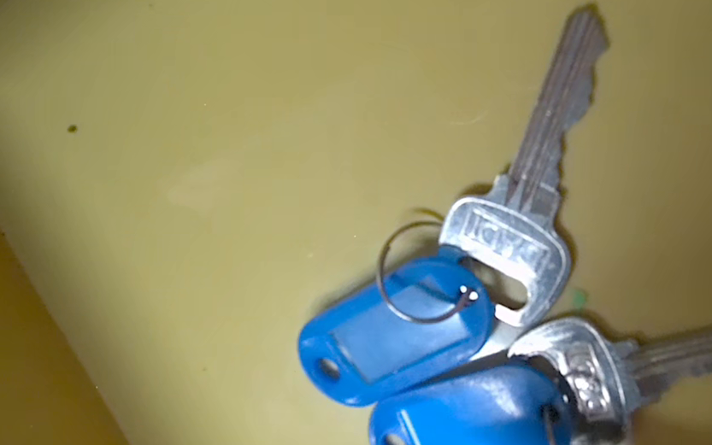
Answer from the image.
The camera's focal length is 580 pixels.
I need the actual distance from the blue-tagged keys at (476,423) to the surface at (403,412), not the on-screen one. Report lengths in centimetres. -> 1.7 centimetres.
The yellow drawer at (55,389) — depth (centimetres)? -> 17.0 centimetres.
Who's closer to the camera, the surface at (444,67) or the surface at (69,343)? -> The surface at (444,67).
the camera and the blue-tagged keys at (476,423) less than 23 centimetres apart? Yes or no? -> Yes.
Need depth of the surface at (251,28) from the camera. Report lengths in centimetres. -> 12.3 centimetres.
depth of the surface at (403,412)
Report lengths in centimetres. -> 12.2 centimetres.
